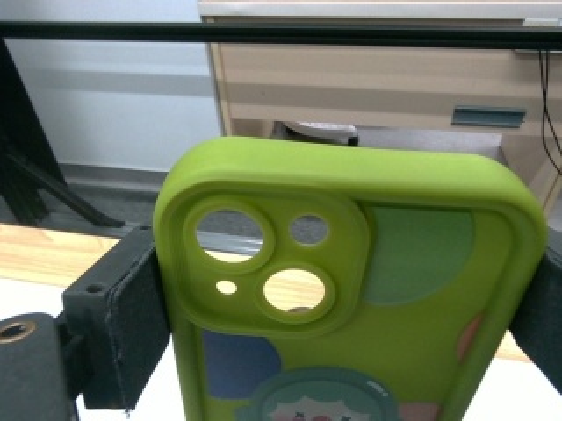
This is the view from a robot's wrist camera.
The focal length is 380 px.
[INFO] 3D dist the spot at pixel (278, 121) to the spot at pixel (373, 74) (m): 0.88
[INFO] the spot at pixel (278, 121) camera range (m): 2.03
[INFO] sensor-to-spot at pixel (167, 148) distance (m): 1.57
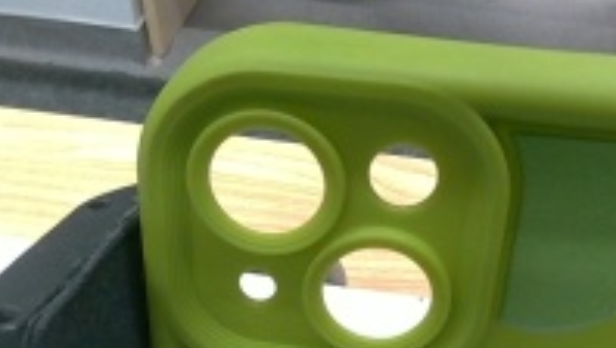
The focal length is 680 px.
[INFO] 3D dist the spot at pixel (334, 60) to the spot at pixel (141, 265) (m): 0.04
[INFO] the spot at pixel (374, 271) camera range (m): 0.24
[INFO] sensor-to-spot at pixel (399, 1) distance (m): 1.70
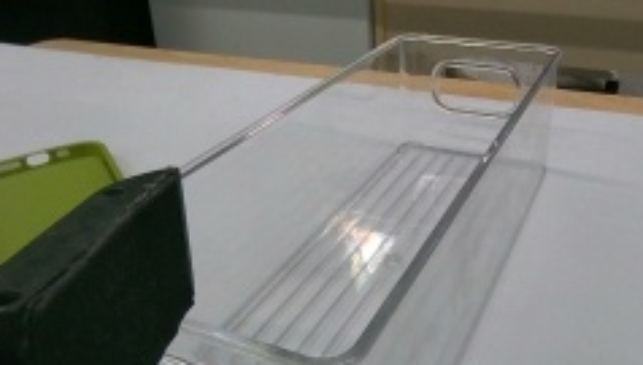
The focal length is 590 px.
[INFO] 3D dist the spot at pixel (501, 314) to the spot at pixel (293, 133) (m): 0.12
[INFO] the spot at pixel (285, 328) camera range (m): 0.24
[INFO] sensor-to-spot at pixel (625, 6) distance (m): 1.27
